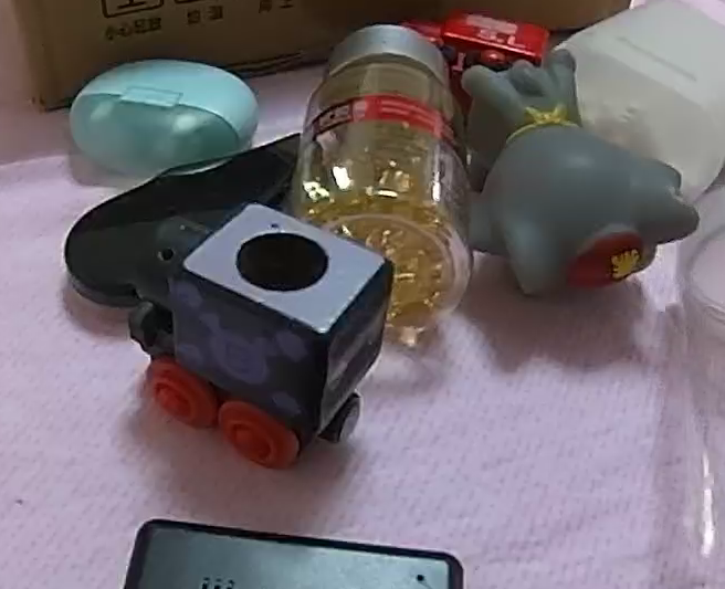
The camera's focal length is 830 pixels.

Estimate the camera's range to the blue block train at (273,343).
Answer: roughly 150 millimetres
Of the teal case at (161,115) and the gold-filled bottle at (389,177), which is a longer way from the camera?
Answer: the teal case
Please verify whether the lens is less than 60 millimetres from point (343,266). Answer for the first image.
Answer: no
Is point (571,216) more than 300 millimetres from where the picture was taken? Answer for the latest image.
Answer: no
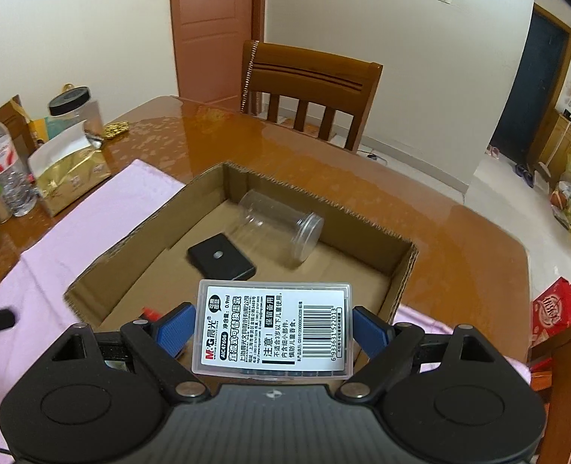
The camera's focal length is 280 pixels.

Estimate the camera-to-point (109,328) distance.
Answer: roughly 241 millimetres
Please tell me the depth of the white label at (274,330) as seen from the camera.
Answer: roughly 129 millimetres
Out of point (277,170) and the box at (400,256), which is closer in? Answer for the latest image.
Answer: the box at (400,256)
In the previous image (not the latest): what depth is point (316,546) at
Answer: roughly 156 millimetres
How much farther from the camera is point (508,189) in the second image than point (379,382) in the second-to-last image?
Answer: 1766 millimetres
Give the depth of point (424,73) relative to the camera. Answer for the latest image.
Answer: roughly 1426 millimetres
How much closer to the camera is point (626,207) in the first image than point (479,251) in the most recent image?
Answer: 173 millimetres
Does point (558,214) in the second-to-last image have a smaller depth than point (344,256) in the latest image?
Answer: yes
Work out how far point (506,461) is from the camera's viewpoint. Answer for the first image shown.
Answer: roughly 188 millimetres
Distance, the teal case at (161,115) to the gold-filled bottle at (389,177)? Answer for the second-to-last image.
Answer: roughly 85 millimetres
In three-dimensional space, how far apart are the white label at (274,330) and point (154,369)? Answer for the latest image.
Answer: roughly 76 millimetres
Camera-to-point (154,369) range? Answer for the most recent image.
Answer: roughly 60 millimetres
